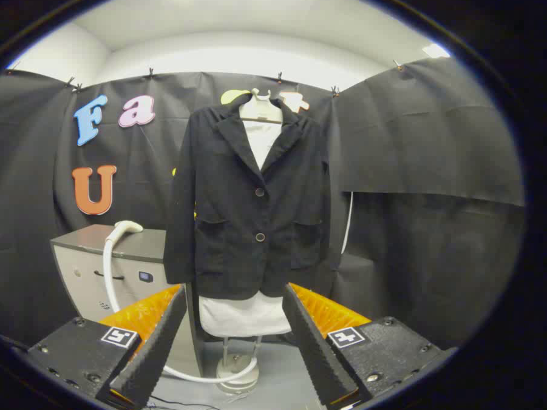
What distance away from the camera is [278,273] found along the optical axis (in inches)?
19.38

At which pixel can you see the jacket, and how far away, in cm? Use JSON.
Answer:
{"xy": [251, 203], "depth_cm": 47.7}

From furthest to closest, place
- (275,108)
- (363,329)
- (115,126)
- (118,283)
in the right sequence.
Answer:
(115,126) > (275,108) > (118,283) > (363,329)

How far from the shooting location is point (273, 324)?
0.474 meters

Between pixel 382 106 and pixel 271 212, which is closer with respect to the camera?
pixel 271 212

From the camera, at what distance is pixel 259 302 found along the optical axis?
0.474 m

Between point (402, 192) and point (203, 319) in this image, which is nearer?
point (203, 319)

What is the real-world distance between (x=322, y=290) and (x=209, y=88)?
4.813 ft

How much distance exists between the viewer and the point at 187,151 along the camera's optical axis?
1.488 ft

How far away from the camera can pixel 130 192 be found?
749mm

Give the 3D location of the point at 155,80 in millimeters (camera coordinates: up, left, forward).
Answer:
(815, 599, 709)

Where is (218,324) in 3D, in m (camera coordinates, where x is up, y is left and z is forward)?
(-0.395, 0.139, 0.442)

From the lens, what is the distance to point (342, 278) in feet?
3.362

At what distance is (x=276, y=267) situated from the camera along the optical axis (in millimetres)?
494

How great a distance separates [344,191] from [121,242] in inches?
42.87

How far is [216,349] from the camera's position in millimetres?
715

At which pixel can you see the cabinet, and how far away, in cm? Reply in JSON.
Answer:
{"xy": [87, 270], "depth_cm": 34.4}

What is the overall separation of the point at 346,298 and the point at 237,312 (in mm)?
788

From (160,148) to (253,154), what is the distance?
1.933 feet
